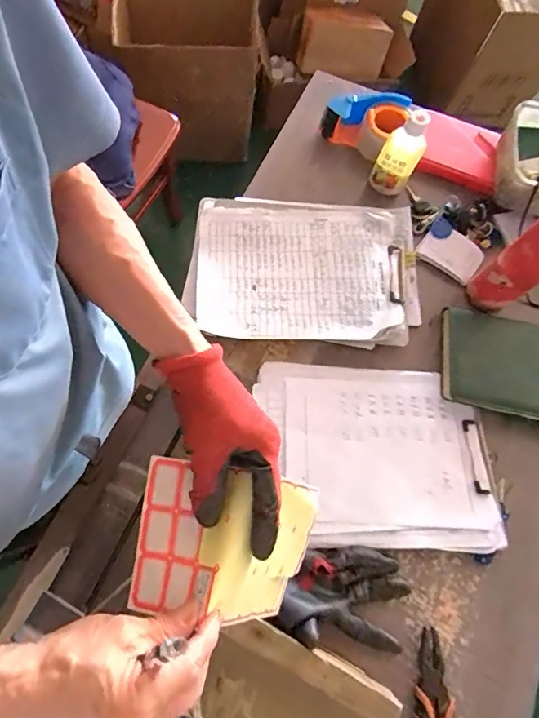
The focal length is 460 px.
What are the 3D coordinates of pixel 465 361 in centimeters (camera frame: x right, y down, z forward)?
(26.9, -0.4, 68.1)

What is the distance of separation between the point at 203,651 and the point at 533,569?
49.1cm

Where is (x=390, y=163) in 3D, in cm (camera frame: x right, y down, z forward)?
(18.5, -30.7, 70.1)

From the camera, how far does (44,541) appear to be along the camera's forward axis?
0.57 m

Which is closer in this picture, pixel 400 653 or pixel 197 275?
pixel 400 653

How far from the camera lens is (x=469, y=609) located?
0.62m

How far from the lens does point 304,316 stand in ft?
2.20

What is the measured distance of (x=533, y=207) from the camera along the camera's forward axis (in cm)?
72.7

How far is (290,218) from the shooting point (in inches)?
28.07

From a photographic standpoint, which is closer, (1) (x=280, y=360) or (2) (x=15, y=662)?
(2) (x=15, y=662)

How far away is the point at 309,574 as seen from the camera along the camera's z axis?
0.58 metres

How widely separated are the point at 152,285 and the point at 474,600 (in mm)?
542

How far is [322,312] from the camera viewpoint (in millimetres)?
684

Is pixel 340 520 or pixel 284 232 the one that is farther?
pixel 284 232

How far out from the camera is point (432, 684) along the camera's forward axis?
0.58 meters

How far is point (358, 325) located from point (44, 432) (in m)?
0.46

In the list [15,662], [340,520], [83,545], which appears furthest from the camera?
[340,520]

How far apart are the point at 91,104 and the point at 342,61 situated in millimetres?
1448

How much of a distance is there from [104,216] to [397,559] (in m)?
0.53

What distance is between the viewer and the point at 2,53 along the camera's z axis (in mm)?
205

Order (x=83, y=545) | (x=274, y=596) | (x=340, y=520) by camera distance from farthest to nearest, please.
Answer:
(x=340, y=520) → (x=83, y=545) → (x=274, y=596)

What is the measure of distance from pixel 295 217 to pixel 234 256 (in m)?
0.12

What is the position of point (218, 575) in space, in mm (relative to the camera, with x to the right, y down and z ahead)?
(-42, 164, 380)
